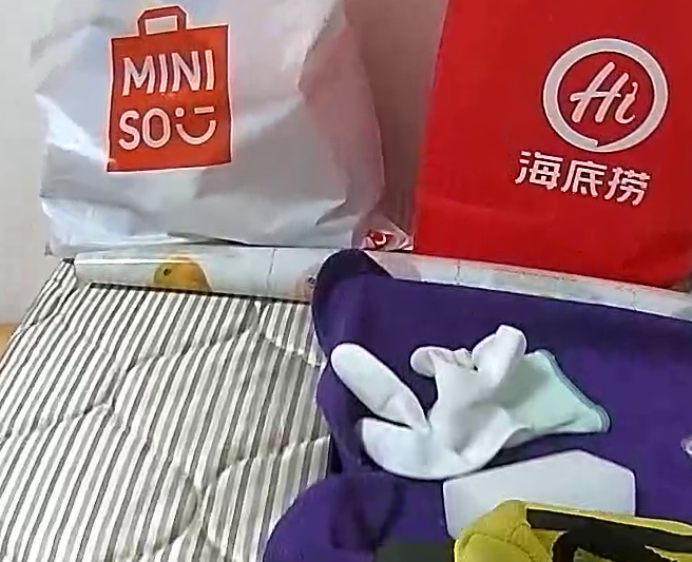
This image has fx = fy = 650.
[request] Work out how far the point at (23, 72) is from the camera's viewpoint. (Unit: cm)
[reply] 54.8
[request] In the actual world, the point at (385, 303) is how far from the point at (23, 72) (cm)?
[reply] 43.4
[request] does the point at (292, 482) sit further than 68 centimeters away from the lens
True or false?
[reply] False
